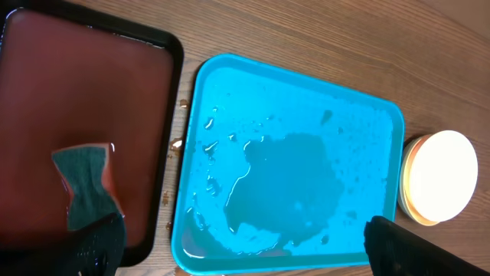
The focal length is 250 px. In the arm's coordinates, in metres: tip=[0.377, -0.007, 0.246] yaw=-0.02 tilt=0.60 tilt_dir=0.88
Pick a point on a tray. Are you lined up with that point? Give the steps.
Tray: at (289, 175)
Going straight down, the gripper lands at: (169, 163)
Gap right in the image ≈ 0.186 m
Gap up in the image ≈ -0.024 m
Image right, in the arm's axes = (cos(yaw), sin(yaw)) = (cos(-0.02), sin(-0.02)) = (1.000, -0.020)
Image up, in the arm's axes = (-sin(yaw), cos(yaw)) = (0.020, 1.000)
Move = gap right · image right + gap up · image up = 0.186 · (1.000, -0.020) + (-0.024) · (0.020, 1.000) = (0.186, -0.028) m
Target = tip + move = (0.377, -0.007) + (0.186, -0.028) = (0.563, -0.035) m
Length of the move = √(0.186² + (-0.028)²) = 0.188 m
Lined up (within 0.02 m)? 0.188 ≥ 0.02, so no
